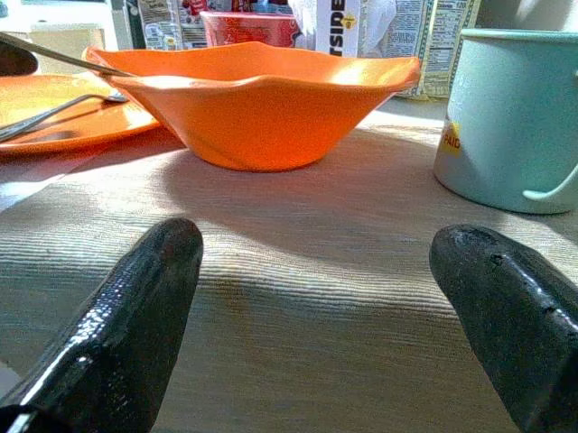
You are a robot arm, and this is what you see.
[request] closest to cam between the point at (152,60) and the point at (469,271)?
[reply] the point at (469,271)
[request] Roughly how far is the point at (544,314) from the point at (152,60) in the actual scene?
[reply] 26.2 centimeters
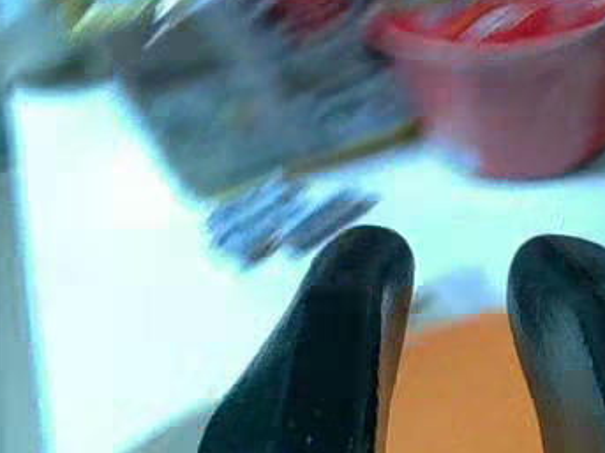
[request] closest to cam between the point at (175,274) and the point at (344,326)?
[reply] the point at (344,326)
[request] Roughly how far is the point at (381,214) from the point at (175,274) in the actual scene?
[reply] 10.7 centimeters
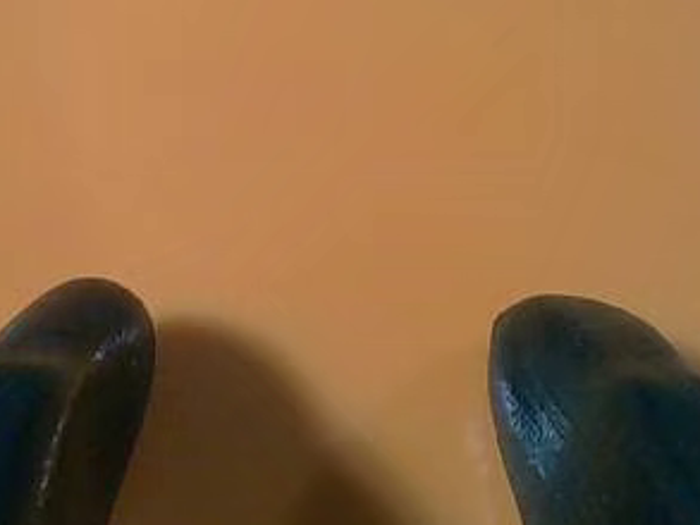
[request] closest to cam between the point at (634,332) and the point at (677,421)?
[reply] the point at (677,421)
[request] Roughly how far is the point at (634,332) from the point at (677,421) in the actual scene?
[reply] 2.1 centimeters
